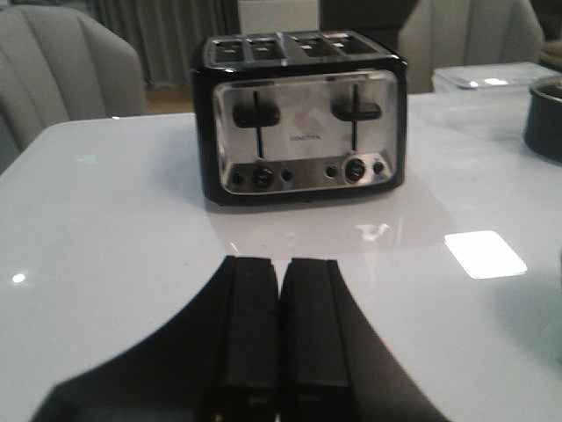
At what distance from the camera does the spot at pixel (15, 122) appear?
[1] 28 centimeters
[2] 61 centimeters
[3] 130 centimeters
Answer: 3
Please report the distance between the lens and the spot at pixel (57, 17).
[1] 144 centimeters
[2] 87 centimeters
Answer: 1
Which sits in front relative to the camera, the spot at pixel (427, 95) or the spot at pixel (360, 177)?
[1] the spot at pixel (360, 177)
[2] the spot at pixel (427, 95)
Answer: 1
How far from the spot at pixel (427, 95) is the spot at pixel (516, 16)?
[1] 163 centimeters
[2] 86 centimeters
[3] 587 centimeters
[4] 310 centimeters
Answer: 2
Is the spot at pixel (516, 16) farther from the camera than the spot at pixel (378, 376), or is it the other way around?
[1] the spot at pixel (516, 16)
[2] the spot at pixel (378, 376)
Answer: 1
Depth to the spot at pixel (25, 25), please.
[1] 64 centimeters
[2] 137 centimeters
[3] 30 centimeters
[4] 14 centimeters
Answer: 2
